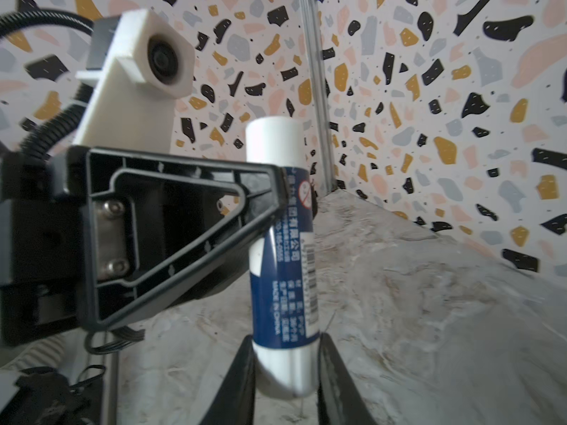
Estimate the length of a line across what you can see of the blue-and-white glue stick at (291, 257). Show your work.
Real size ≈ 2.3 cm
Edge pixels: (249, 259), (314, 256)
Apparent size = √((314 - 249)² + (259 - 256)²) = 65 px
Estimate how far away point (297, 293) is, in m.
0.08
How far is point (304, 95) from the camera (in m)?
0.72
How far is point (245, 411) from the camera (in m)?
0.06
